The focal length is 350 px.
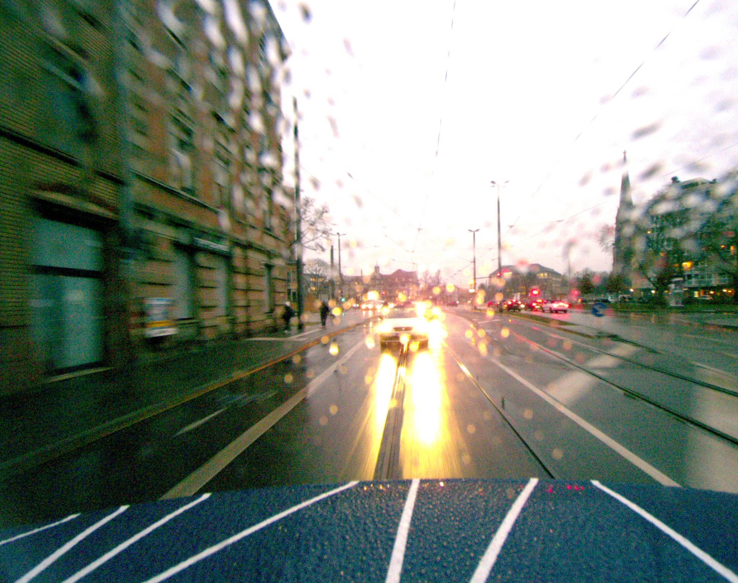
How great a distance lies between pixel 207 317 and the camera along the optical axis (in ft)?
42.0

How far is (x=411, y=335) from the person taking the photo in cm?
1190

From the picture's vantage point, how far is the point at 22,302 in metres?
7.25

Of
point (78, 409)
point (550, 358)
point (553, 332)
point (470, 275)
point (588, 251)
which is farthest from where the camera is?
point (470, 275)

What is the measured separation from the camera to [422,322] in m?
12.7

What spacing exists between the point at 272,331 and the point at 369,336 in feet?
15.9

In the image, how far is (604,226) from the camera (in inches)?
2523

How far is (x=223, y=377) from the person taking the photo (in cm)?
861

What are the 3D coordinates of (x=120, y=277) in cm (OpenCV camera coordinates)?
(-580, -31, 933)

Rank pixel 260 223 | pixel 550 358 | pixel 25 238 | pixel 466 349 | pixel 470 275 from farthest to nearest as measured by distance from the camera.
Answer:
1. pixel 470 275
2. pixel 260 223
3. pixel 466 349
4. pixel 550 358
5. pixel 25 238

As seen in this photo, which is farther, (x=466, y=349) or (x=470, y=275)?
(x=470, y=275)

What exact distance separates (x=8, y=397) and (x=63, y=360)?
1.45 meters

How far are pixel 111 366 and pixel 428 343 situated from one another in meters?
9.28

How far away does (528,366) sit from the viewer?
789cm

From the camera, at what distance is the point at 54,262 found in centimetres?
821

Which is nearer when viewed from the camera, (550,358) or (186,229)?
(550,358)

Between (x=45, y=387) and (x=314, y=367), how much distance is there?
5189 mm

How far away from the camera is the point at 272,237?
59.1 feet

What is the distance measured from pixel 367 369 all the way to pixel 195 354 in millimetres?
6137

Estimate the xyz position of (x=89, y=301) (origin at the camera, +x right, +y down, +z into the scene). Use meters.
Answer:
(-6.20, 0.25, 8.94)

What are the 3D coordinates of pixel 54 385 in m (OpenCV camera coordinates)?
(-6.24, 1.92, 8.01)

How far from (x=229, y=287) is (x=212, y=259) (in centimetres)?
171
